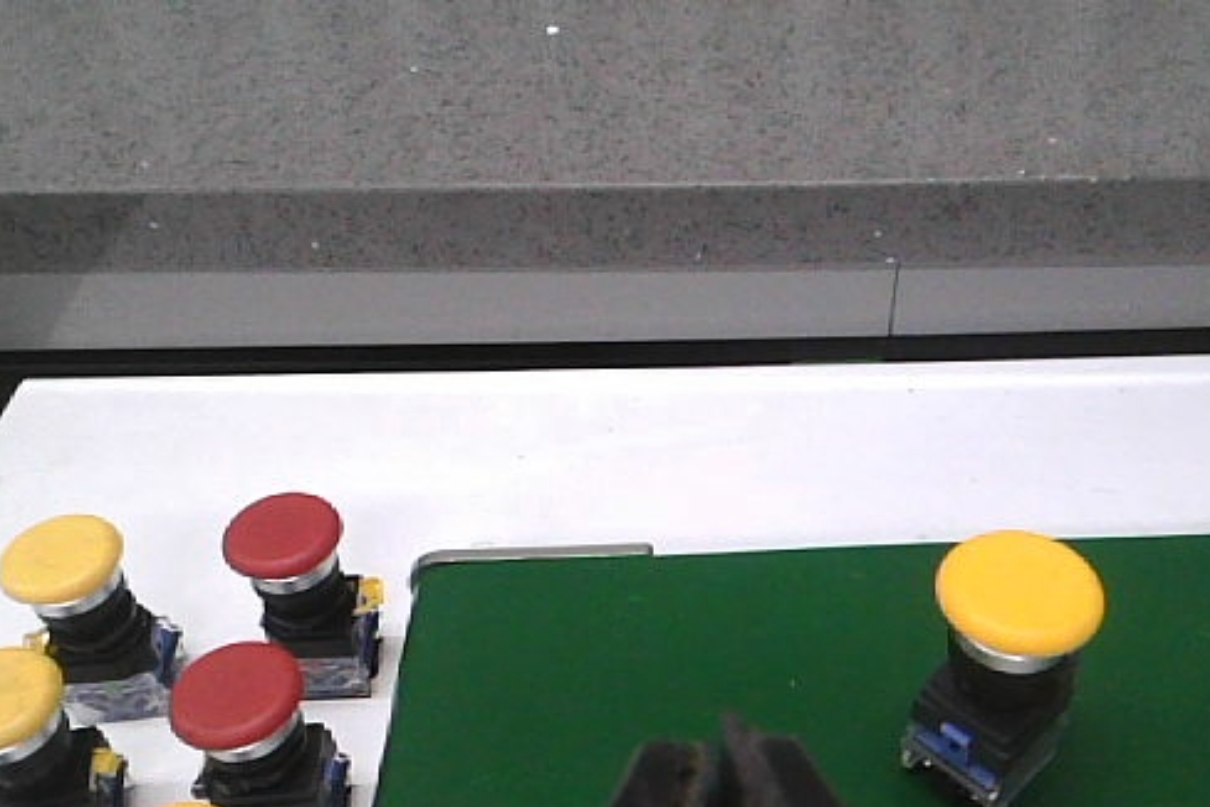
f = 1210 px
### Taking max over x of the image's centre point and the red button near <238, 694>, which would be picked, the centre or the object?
the centre

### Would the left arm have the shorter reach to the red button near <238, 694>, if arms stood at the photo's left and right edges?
yes

